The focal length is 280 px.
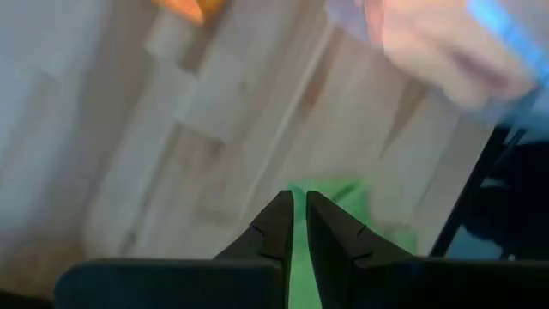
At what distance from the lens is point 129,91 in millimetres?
221

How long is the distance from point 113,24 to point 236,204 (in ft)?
0.581

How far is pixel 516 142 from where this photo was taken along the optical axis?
334 millimetres

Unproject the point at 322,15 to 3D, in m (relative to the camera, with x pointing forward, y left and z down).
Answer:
(0.249, -0.042, -0.128)

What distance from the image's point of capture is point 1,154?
0.678 ft

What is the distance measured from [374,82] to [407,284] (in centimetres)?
26.3

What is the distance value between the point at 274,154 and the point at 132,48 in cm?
14.5

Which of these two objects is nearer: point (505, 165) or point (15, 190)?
point (15, 190)

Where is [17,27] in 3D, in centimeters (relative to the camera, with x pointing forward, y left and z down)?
(19.6, 18.4, -9.2)

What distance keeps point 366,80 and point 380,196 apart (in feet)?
0.403

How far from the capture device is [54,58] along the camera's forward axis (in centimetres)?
20.4

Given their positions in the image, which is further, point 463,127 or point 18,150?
point 463,127

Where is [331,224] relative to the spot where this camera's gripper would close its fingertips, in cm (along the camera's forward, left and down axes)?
(-3.5, -0.5, -0.1)

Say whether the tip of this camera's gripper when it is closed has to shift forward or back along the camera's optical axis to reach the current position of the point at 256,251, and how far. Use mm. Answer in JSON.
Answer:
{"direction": "back", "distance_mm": 49}

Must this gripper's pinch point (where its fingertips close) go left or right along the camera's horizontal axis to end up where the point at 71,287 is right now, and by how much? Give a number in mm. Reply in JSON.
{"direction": "left", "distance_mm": 36}

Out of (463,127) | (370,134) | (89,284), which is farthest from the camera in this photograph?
(463,127)

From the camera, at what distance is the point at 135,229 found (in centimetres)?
24.1

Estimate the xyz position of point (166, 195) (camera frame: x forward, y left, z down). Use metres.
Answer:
(0.243, 0.096, 0.033)

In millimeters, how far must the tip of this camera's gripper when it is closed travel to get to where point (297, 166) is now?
160

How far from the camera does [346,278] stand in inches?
2.46

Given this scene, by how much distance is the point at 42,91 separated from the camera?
0.206 m

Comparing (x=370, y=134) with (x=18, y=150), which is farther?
(x=370, y=134)

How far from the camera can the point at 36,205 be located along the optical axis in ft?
0.717

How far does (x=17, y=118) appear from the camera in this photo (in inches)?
8.08

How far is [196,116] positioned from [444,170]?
0.906ft

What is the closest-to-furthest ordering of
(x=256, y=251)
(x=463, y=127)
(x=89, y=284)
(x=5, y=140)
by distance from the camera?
(x=89, y=284)
(x=256, y=251)
(x=5, y=140)
(x=463, y=127)
